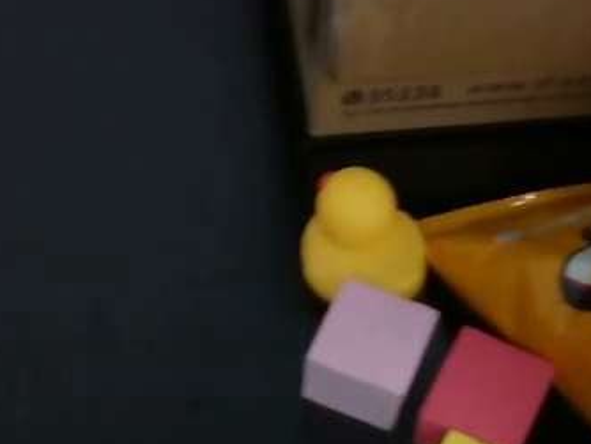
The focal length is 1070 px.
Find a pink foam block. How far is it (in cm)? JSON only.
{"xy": [374, 336], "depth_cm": 38.4}
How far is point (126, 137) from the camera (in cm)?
44.5
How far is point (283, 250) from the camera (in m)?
0.430
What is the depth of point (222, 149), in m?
0.448
